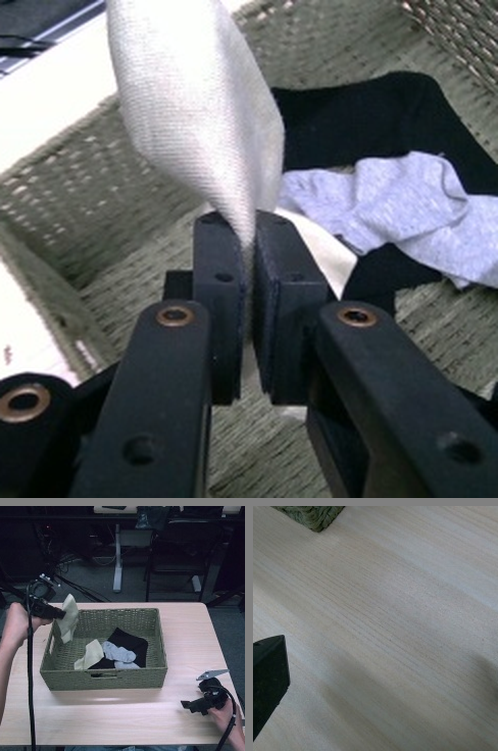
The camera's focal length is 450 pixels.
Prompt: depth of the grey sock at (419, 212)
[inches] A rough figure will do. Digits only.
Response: 13

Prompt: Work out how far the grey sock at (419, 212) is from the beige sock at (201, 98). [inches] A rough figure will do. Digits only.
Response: 11

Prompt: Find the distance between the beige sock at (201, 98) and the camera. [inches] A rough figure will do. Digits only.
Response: 4

